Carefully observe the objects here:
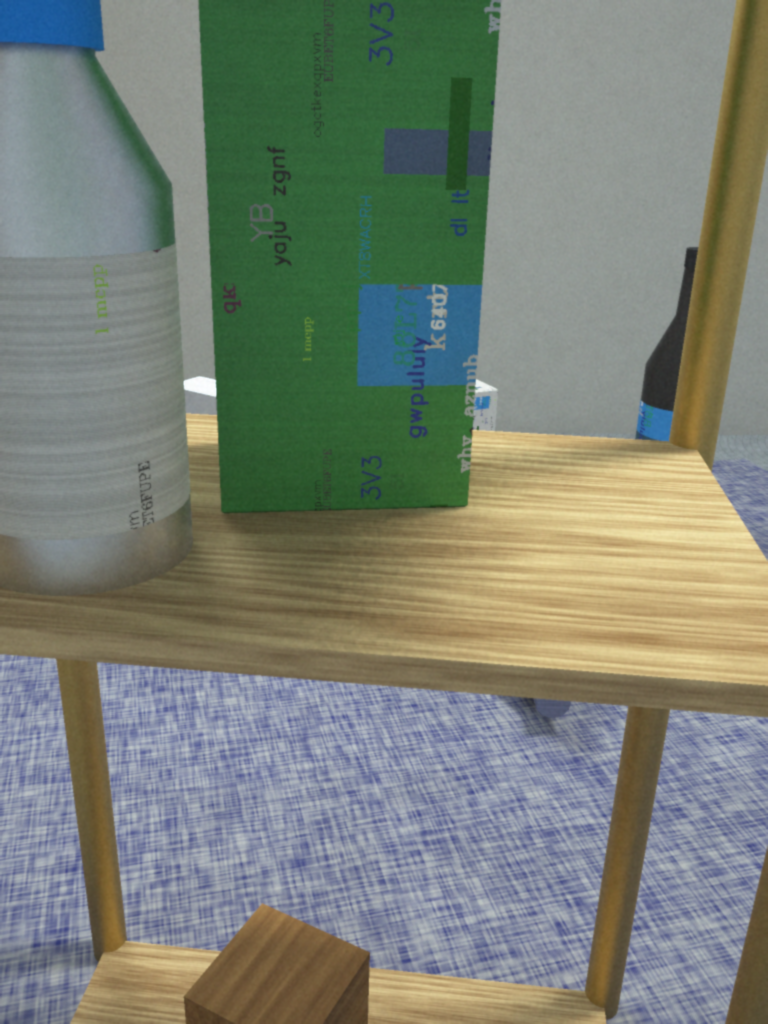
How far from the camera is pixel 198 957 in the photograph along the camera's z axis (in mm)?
474

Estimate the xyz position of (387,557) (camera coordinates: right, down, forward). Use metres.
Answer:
(0.001, 0.012, 0.250)

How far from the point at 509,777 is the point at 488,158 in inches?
18.51

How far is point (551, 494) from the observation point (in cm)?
29.6

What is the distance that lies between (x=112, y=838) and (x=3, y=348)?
0.323 m

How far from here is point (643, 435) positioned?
37.07 inches

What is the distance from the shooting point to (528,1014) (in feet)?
1.473

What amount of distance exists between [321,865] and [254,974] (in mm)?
149

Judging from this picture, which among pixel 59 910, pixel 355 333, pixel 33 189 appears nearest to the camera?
pixel 33 189

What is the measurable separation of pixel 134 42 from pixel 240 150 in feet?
12.299

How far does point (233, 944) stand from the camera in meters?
0.412

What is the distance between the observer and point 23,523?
21.8 cm

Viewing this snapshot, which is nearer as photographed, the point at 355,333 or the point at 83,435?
the point at 83,435

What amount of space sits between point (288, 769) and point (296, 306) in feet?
1.442

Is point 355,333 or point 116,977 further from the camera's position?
point 116,977

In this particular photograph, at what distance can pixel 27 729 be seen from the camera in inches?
25.93

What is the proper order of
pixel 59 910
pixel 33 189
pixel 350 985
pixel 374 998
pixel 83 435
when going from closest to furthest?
pixel 33 189
pixel 83 435
pixel 350 985
pixel 374 998
pixel 59 910

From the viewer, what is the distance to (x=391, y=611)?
223 mm

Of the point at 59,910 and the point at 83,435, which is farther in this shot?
the point at 59,910

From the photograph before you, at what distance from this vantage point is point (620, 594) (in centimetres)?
23.4

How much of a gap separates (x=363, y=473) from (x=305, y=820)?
37.0 cm

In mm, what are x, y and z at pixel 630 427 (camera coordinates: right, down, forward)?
(1108, -380, 4167)

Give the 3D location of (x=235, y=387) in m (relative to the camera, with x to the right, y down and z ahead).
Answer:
(-0.042, -0.035, 0.260)
